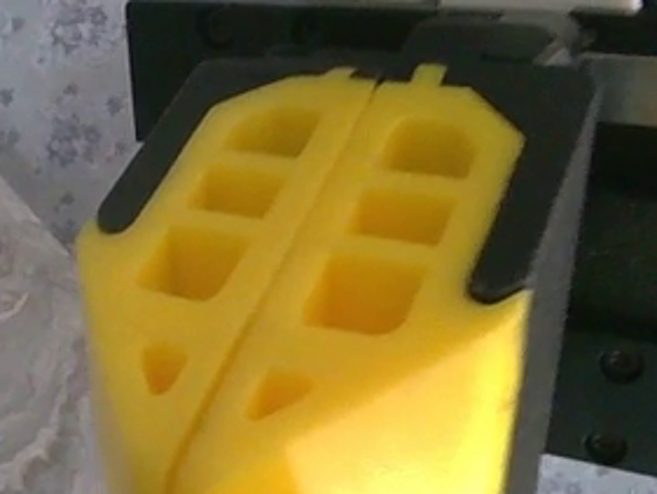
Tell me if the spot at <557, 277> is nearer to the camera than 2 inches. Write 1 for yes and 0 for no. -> 0
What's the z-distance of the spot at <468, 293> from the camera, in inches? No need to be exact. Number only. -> 4
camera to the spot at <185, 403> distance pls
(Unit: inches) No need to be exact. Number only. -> 3
